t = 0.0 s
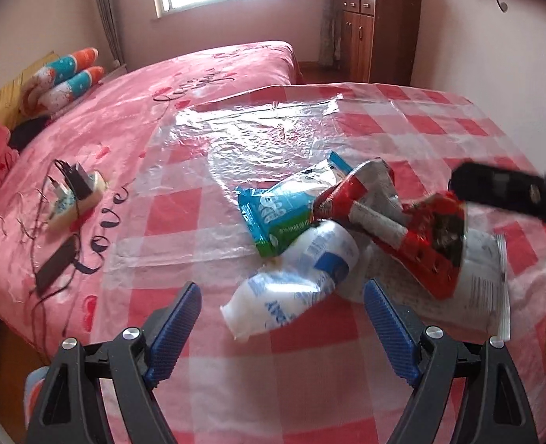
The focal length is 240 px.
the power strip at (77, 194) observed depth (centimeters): 37.9
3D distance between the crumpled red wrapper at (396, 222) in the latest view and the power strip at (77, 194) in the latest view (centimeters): 54.5
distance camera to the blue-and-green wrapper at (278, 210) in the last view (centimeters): 17.3
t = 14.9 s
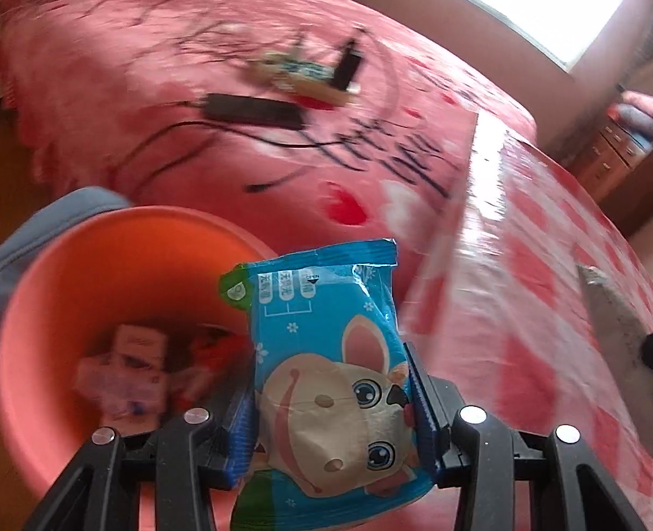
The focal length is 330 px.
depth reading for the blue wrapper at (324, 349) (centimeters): 10.0
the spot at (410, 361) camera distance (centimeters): 10.4
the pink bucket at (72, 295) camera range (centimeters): 19.0
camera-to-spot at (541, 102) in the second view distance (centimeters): 194.5
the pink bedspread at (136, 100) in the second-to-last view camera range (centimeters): 76.3
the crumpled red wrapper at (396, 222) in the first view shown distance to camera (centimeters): 13.6
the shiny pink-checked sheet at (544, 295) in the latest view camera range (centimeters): 21.7
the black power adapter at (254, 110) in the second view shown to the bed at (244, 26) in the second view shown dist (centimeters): 42.9
